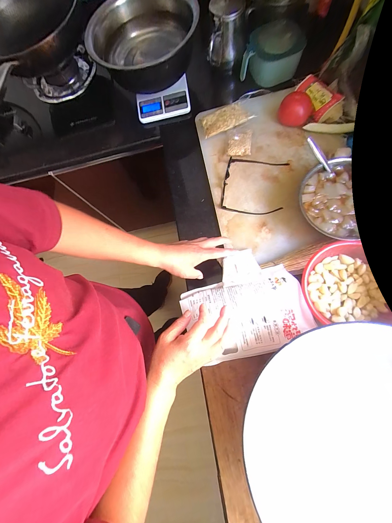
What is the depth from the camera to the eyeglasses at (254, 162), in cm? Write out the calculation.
Edge pixels: (220, 198), (283, 207)
Actual size across the view ≈ 15.4 cm
Size in pixels = √((283 − 220)² + (207 − 198)²) = 64 px
Focal length ≈ 210 px
Depth = focal length × actual size ÷ size in pixels = 210 × 15.4 ÷ 64 = 50.5 cm
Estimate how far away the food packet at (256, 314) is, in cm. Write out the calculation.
Edge pixels: (187, 329), (301, 286)
Actual size across the view ≈ 23.4 cm
Size in pixels = √((301 − 187)² + (329 − 286)²) = 122 px
Depth = focal length × actual size ÷ size in pixels = 210 × 23.4 ÷ 122 = 40.3 cm
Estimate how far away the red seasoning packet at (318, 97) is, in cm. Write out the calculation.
Edge pixels: (296, 86), (339, 117)
Actual size across the view ≈ 13.2 cm
Size in pixels = √((339 − 296)² + (117 − 86)²) = 53 px
Depth = focal length × actual size ÷ size in pixels = 210 × 13.2 ÷ 53 = 52.3 cm
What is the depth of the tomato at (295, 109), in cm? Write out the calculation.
Edge pixels: (295, 91), (295, 127)
Actual size across the view ≈ 9.1 cm
Size in pixels = 127 − 91 = 36 px
Depth = focal length × actual size ÷ size in pixels = 210 × 9.1 ÷ 36 = 53.1 cm
